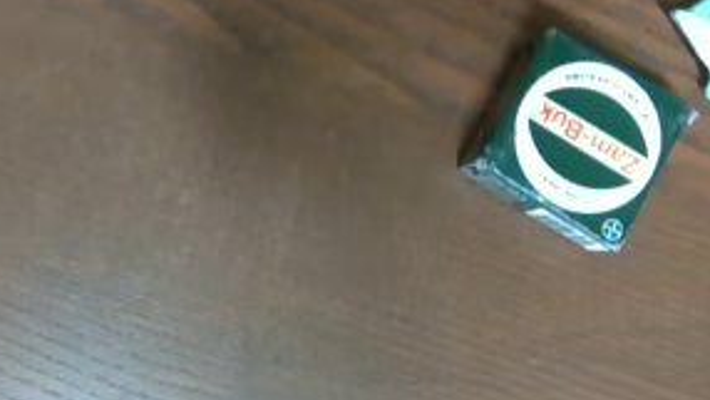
Moving the teal packet at (567, 157) away from the photo's centre by pulling: which side is the puller on, left or right? Format: JSON
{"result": "right"}
Pulling the teal packet at (567, 157) toward the side edge of the photo it's closest to: right or left? Format: JSON
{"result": "right"}
